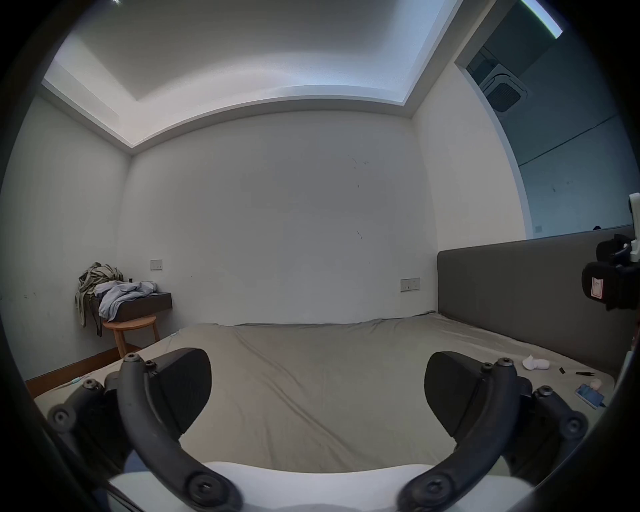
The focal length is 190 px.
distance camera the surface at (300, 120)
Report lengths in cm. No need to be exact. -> 141 cm
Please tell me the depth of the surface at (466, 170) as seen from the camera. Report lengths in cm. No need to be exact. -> 93 cm
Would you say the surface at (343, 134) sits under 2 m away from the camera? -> yes
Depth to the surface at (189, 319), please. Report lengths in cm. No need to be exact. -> 130 cm
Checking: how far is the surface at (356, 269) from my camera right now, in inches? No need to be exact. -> 54 in
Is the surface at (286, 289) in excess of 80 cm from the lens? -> yes
